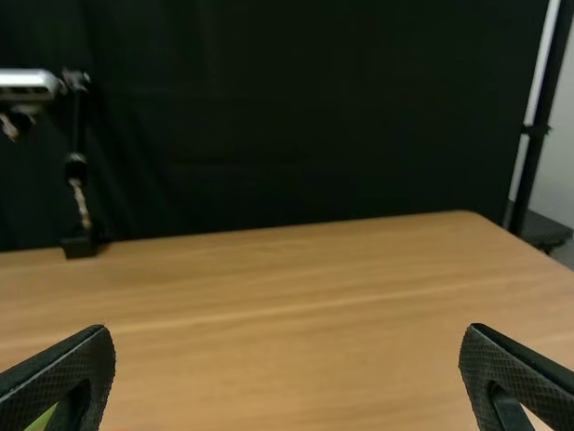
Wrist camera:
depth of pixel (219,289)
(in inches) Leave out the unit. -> 18.9
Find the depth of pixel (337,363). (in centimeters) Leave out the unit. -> 35.7
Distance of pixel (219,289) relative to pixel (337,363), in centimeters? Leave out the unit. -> 19.2
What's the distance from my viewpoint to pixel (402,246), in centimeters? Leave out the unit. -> 57.5
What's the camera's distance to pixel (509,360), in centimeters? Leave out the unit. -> 7.4
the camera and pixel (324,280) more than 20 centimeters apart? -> yes
